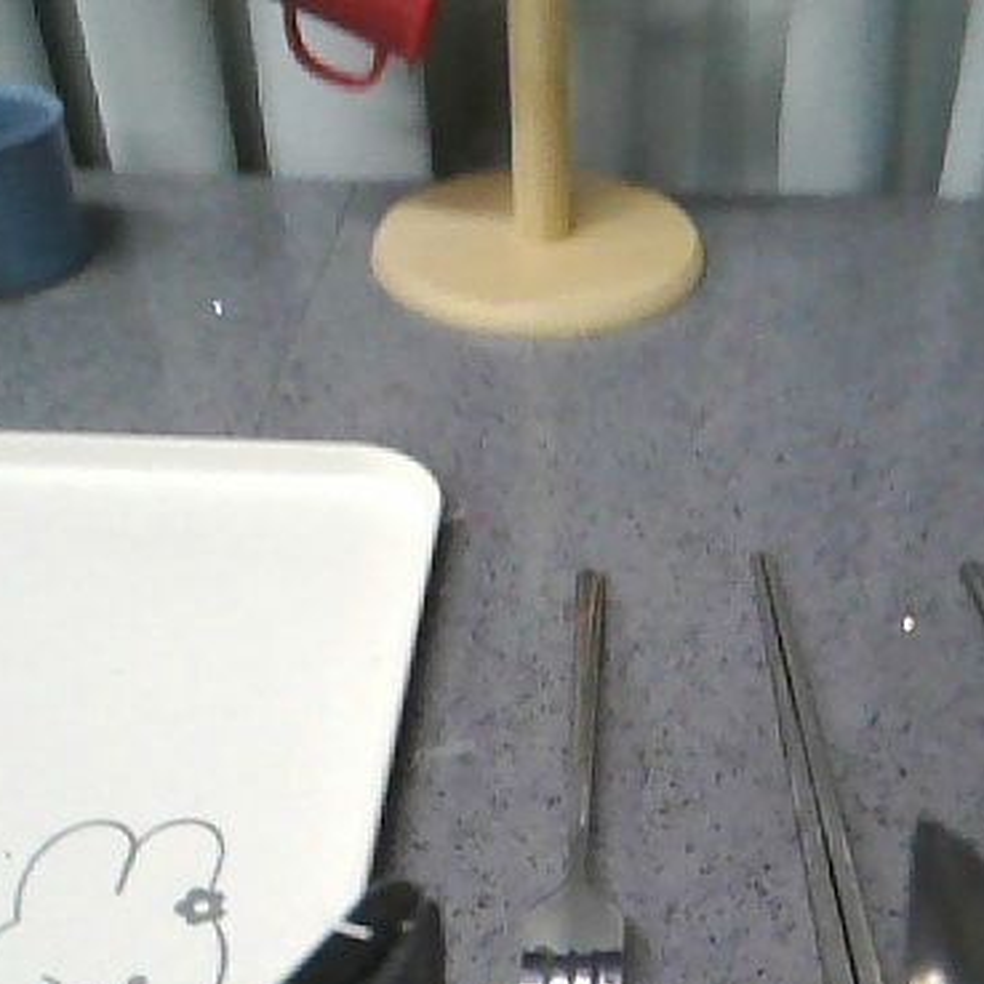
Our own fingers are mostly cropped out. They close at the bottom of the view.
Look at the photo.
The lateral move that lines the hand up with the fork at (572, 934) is 2.4 centimetres left.
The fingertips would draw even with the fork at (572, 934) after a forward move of 16.8 centimetres.
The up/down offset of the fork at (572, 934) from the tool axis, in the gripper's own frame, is 11.1 centimetres down.
